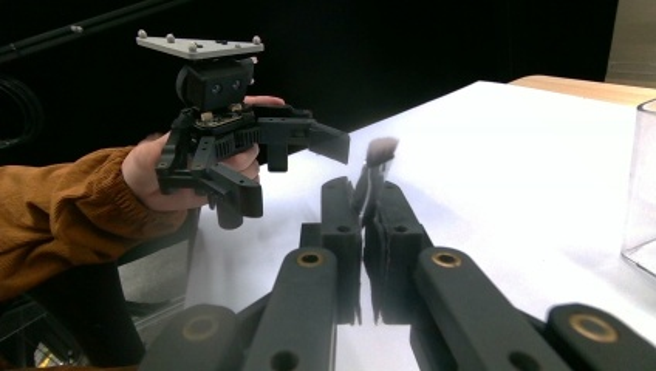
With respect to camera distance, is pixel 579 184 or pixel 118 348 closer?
pixel 579 184

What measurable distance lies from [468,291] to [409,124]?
0.467 metres

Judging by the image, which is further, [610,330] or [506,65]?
[506,65]

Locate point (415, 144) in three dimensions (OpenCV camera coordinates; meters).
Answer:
(0.116, -0.054, 0.439)

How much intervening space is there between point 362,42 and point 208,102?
0.696m

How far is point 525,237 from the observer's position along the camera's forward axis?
249mm

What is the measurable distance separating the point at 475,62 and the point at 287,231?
86.0 centimetres

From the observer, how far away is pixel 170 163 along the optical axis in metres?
0.206

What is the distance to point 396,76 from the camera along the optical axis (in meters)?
0.904

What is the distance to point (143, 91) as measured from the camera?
0.828 meters

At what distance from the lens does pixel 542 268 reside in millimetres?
221

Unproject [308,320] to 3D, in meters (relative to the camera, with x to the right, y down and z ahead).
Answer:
(-0.003, 0.022, 0.054)

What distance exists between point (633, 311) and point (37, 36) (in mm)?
1080

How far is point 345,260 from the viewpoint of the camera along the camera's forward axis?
0.252 feet

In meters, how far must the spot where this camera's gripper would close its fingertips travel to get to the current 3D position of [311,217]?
0.252

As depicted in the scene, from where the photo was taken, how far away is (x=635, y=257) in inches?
7.93

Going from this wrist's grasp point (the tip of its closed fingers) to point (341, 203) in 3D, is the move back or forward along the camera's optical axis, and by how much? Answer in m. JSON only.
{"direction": "back", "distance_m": 0.022}

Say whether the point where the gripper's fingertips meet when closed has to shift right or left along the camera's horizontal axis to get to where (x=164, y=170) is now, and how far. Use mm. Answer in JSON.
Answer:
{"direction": "left", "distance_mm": 106}

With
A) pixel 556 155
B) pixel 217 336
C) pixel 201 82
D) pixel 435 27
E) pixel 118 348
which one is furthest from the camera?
pixel 435 27

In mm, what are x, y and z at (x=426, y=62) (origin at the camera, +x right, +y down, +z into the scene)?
(272, -337, 913)

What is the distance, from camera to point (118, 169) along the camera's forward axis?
28.7 centimetres

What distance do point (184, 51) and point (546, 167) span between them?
32.3 centimetres

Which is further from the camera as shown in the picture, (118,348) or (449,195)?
(118,348)

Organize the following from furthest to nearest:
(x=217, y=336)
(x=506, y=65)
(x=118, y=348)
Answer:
(x=506, y=65), (x=118, y=348), (x=217, y=336)

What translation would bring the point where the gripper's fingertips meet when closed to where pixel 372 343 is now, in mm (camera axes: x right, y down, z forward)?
(20, 92, 100)

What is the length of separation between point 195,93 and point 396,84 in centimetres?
75.3

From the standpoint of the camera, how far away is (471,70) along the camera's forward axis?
37.69 inches
